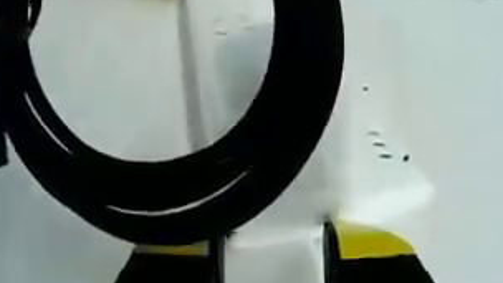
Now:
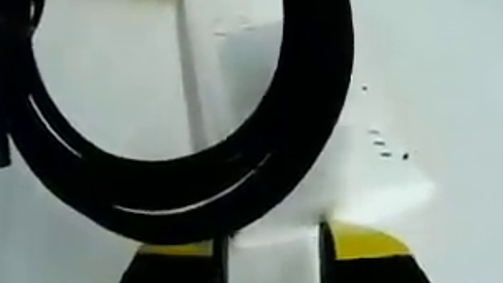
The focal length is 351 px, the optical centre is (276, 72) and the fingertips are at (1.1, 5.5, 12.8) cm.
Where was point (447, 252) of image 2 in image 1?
[452, 252]
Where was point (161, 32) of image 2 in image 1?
[164, 30]
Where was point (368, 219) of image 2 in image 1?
[373, 219]
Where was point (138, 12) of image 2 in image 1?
[142, 9]
